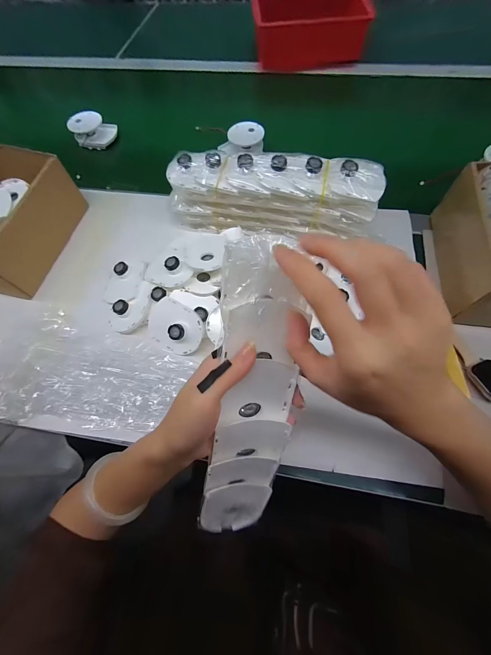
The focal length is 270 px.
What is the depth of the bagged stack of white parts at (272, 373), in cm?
22.5
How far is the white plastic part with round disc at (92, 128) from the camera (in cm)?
52.8
